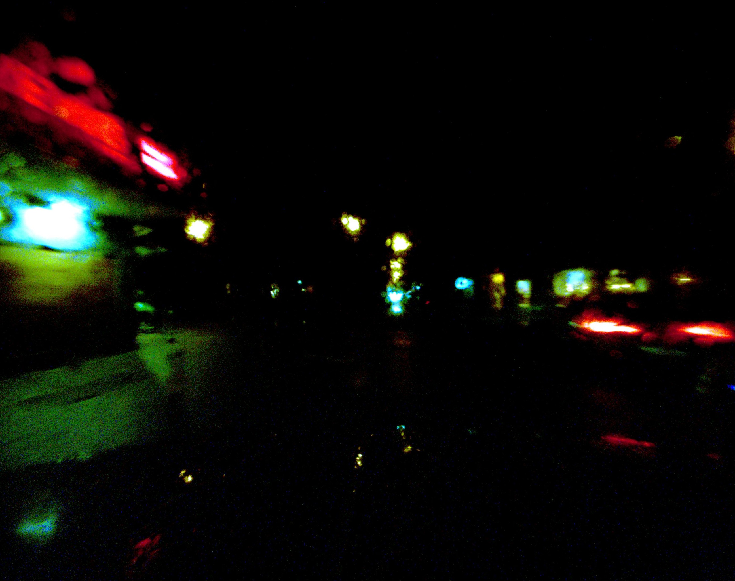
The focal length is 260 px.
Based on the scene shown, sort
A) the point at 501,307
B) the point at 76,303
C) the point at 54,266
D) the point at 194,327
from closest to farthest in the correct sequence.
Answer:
the point at 54,266 < the point at 76,303 < the point at 194,327 < the point at 501,307

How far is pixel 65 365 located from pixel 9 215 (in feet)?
9.87

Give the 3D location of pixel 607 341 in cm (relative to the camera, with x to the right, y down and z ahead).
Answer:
(425, 86, 460)

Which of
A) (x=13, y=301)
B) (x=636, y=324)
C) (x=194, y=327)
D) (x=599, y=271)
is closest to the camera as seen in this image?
(x=636, y=324)

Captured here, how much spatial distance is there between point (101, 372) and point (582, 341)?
10.1 metres

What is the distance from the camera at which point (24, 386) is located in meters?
4.69

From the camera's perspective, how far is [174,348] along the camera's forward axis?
7903mm

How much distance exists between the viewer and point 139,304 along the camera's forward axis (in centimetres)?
679

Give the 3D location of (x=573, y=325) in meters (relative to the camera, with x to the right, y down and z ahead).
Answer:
(4.74, 0.75, 5.98)

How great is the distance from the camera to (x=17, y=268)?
4.75m

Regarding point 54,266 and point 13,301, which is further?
point 54,266

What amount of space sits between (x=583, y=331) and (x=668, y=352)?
4.45 ft

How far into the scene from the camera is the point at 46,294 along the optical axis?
516cm

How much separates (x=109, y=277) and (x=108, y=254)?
561 mm

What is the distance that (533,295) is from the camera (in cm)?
1990

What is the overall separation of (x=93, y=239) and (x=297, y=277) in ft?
92.6

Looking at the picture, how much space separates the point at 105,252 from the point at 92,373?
2.85 meters

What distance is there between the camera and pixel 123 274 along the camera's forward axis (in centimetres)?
660

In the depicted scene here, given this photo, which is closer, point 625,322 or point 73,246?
point 625,322

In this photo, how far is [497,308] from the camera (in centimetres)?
2489

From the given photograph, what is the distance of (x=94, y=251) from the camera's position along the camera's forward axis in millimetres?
5967

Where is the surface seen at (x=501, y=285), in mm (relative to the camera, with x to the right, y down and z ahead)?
(11529, -698, 22452)
